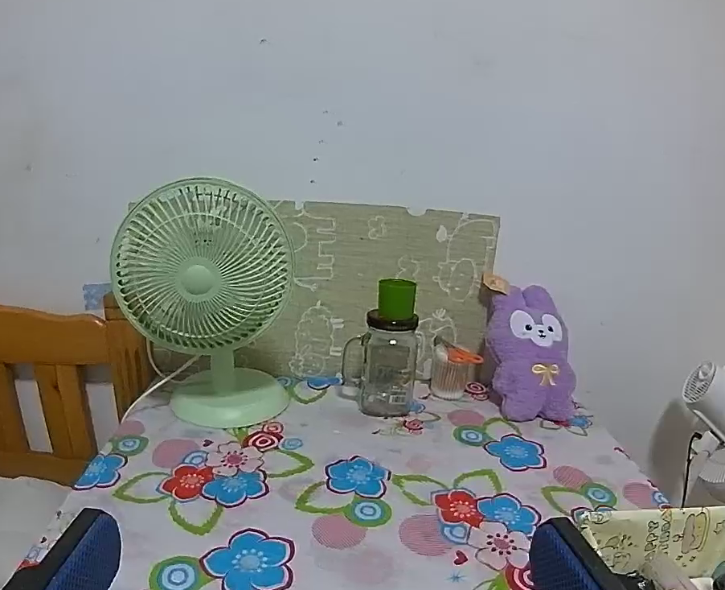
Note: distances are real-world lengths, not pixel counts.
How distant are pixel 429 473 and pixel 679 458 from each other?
0.773 m

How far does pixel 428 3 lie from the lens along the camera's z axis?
2.270 feet

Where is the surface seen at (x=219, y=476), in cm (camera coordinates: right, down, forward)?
(-16.1, 20.2, 51.3)

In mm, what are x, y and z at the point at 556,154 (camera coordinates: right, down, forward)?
(324, -242, 764)

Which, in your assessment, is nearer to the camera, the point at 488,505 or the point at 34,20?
the point at 488,505

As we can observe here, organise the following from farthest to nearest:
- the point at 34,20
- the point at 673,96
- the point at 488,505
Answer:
1. the point at 673,96
2. the point at 34,20
3. the point at 488,505

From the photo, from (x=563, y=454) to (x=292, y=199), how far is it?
0.540 metres

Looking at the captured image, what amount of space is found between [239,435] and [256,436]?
23 mm

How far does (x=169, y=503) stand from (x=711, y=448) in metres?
0.922

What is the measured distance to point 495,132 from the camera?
750 mm

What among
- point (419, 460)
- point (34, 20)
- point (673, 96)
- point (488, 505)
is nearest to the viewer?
point (488, 505)

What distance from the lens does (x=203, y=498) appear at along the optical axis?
0.469m

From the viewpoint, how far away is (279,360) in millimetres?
808

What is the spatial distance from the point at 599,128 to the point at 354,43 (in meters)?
0.428

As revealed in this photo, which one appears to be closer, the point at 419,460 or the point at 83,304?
the point at 419,460

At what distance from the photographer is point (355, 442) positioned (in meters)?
0.611

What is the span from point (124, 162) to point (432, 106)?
488mm

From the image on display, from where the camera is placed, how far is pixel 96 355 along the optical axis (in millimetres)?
733

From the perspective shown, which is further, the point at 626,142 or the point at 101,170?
the point at 626,142

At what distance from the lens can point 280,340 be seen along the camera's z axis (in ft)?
2.625

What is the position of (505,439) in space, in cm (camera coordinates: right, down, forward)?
(20.0, 19.3, 64.0)

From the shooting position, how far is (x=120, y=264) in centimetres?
53.4

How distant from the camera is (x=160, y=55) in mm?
674
